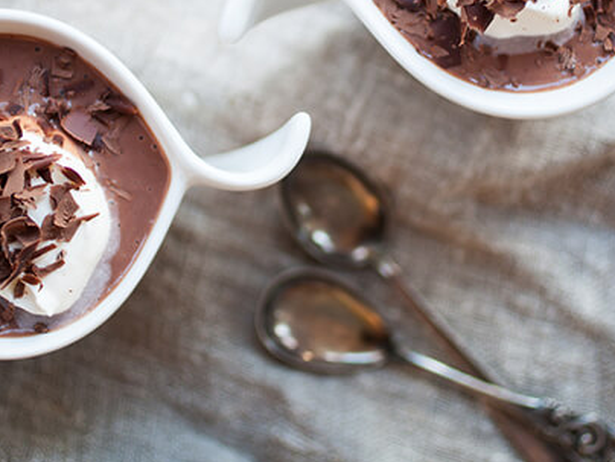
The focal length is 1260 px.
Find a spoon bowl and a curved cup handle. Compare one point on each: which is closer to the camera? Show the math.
Spoon bowl: pixel (320, 325), depth ≈ 38.6 cm
Curved cup handle: pixel (253, 159), depth ≈ 34.2 cm
Comparison: 34.2 < 38.6
Closer to the camera: curved cup handle
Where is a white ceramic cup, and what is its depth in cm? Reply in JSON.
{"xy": [117, 73], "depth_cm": 32.5}
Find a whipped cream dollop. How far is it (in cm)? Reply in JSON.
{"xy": [38, 209], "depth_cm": 31.2}
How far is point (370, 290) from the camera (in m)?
0.395
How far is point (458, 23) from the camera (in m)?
0.335
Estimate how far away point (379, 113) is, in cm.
38.5
